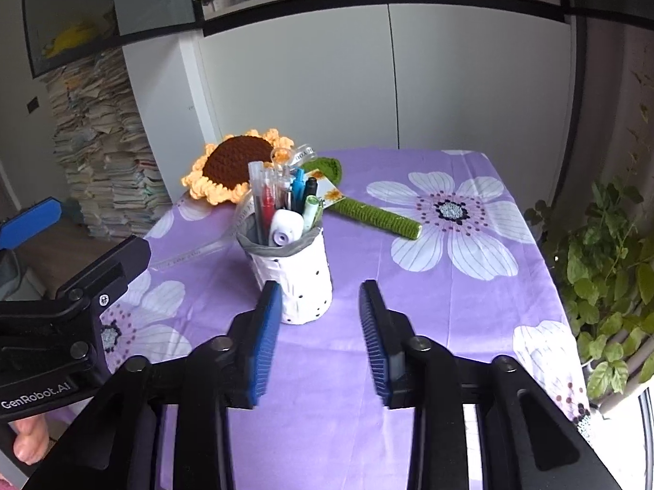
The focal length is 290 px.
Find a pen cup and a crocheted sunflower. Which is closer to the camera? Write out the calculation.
Pen cup: at (299, 265), depth ≈ 23.0 cm
Crocheted sunflower: at (219, 177), depth ≈ 45.7 cm
Depths: 23.0 < 45.7
Closer to the camera: pen cup
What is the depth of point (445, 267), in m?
0.30
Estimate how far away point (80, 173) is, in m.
1.14
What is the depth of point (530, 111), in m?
0.62
